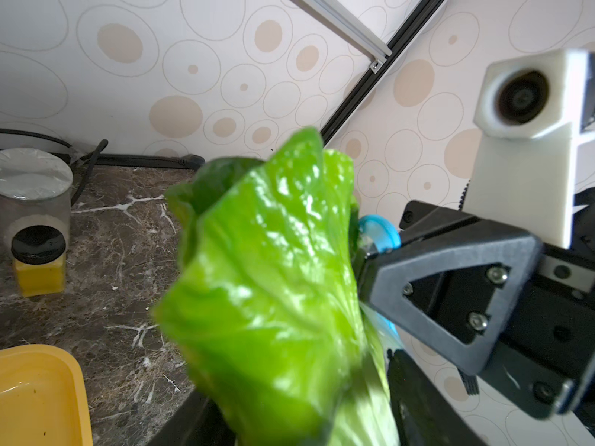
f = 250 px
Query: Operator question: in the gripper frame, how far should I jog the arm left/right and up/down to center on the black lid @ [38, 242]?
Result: 32.1 cm left, then 6.2 cm down.
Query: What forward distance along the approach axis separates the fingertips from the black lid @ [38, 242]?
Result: 18.7 cm.
